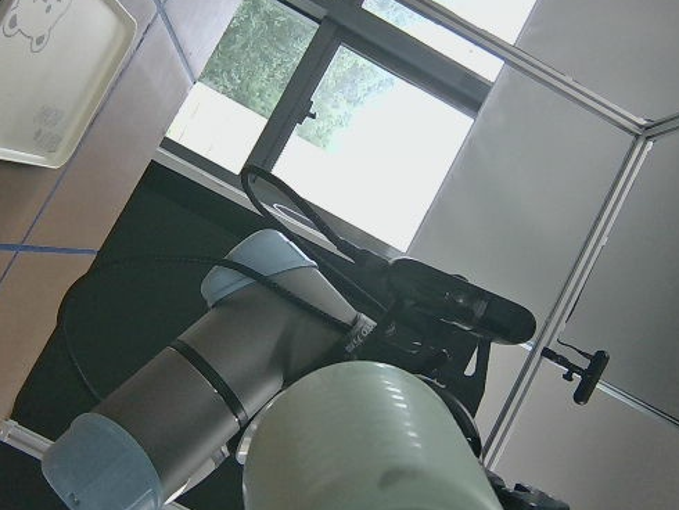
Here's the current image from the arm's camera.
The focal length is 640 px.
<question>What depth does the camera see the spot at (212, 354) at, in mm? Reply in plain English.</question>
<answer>The range from the camera to the spot at (212, 354) is 474 mm.</answer>
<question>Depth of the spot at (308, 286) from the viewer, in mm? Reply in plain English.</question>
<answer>Along the camera's viewing axis, the spot at (308, 286) is 525 mm out.</answer>
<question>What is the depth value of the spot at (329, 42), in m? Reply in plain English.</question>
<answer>Along the camera's viewing axis, the spot at (329, 42) is 2.76 m out.</answer>
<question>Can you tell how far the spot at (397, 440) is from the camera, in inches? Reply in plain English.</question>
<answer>Relative to the camera, the spot at (397, 440) sits at a depth of 10 in.</answer>
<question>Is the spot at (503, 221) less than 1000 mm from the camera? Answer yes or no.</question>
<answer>no</answer>
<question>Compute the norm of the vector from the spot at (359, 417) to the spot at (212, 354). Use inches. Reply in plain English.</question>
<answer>A straight line from the spot at (359, 417) to the spot at (212, 354) would be 9 in long.</answer>
